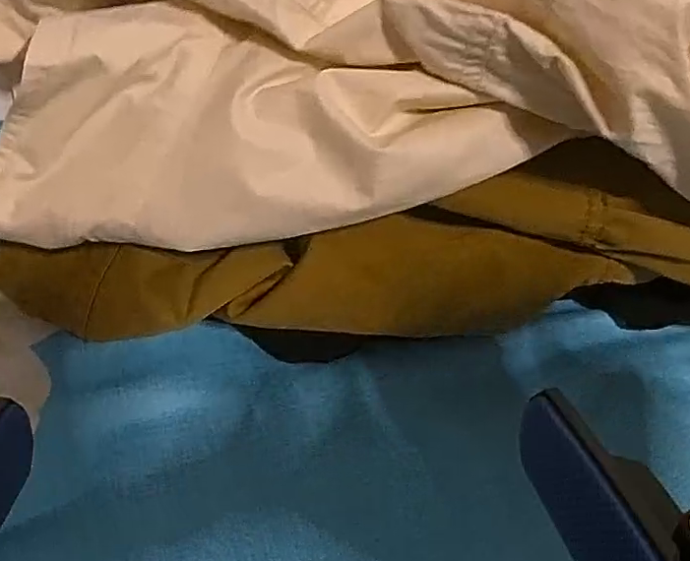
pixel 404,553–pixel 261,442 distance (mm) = 68
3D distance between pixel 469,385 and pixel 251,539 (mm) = 108
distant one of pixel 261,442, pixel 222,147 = pixel 261,442
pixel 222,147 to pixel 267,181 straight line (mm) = 17
